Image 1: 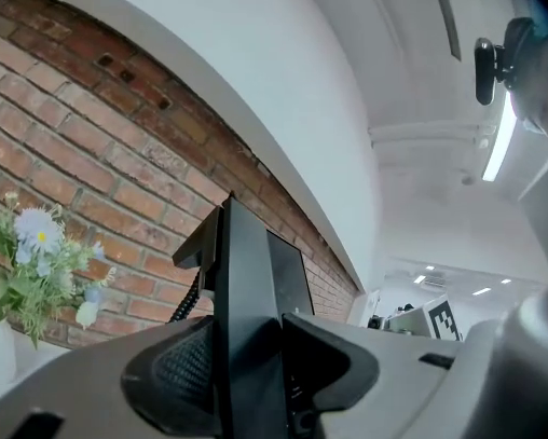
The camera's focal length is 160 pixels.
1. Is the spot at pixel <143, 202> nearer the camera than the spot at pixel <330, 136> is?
yes
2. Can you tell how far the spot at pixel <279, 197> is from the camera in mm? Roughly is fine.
The camera sees the spot at pixel <279, 197> at a depth of 670 mm.
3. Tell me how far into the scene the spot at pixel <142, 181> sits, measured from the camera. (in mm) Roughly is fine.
The spot at pixel <142, 181> is at a depth of 290 mm.
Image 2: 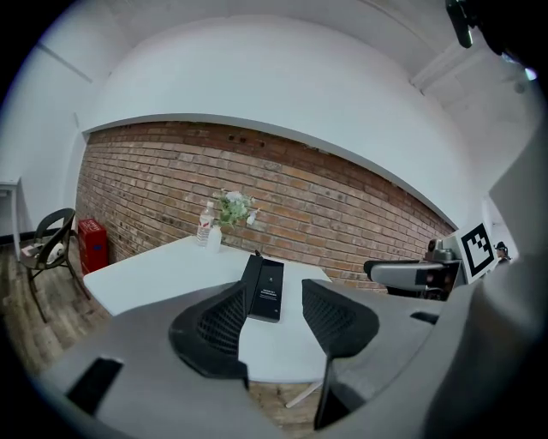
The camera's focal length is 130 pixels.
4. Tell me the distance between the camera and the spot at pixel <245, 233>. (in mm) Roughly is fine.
The depth of the spot at pixel <245, 233> is 729 mm.
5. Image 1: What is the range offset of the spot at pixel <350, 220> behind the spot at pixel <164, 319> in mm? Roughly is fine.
Seen from the camera, the spot at pixel <350, 220> lies further off than the spot at pixel <164, 319> by about 693 mm.
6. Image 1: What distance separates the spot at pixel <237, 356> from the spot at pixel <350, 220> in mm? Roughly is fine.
The actual distance between the spot at pixel <237, 356> and the spot at pixel <350, 220> is close to 1077 mm.
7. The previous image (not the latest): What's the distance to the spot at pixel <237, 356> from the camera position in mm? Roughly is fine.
The z-distance from the camera to the spot at pixel <237, 356> is 63 mm.
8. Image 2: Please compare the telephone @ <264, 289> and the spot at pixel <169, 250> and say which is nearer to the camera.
Between the spot at pixel <169, 250> and the telephone @ <264, 289>, the nearer to the camera turns out to be the telephone @ <264, 289>.
